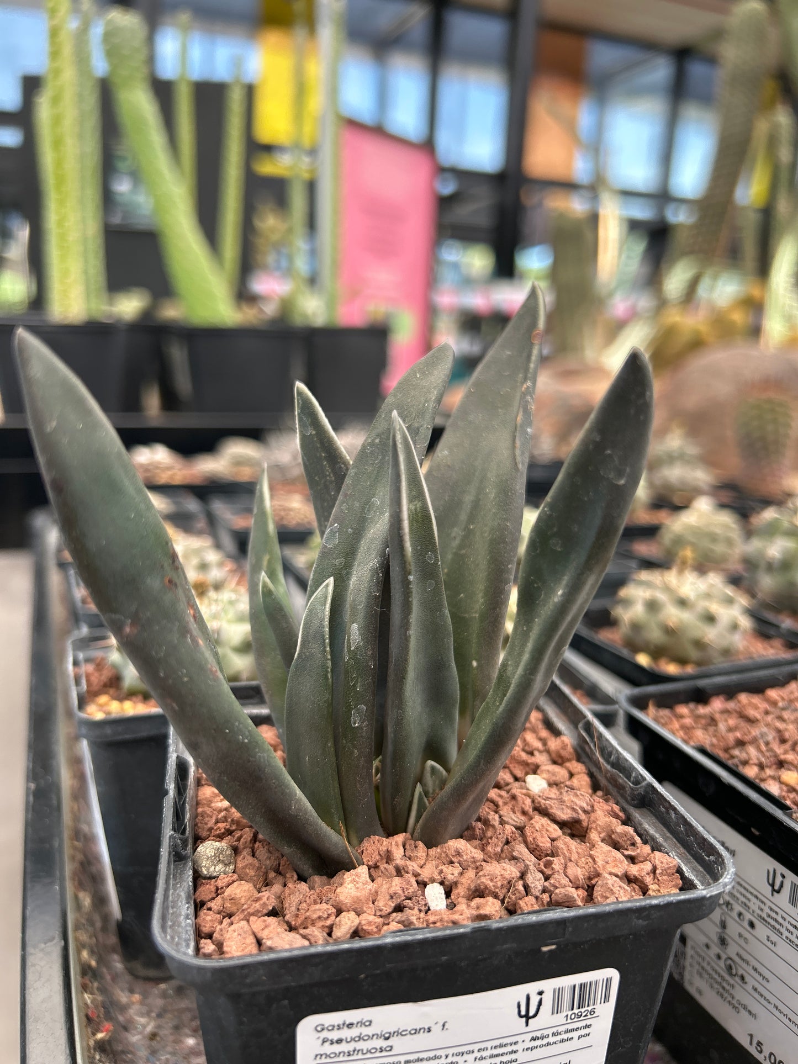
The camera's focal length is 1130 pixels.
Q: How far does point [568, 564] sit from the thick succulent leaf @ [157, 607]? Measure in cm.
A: ~8.2 cm
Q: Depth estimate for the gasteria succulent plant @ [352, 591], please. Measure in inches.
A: ~9.6 in
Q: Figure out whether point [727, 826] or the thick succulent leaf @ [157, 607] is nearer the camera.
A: The thick succulent leaf @ [157, 607]
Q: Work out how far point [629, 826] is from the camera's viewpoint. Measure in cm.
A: ~25.6 cm
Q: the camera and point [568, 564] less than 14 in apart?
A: Yes
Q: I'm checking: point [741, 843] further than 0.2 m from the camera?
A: Yes
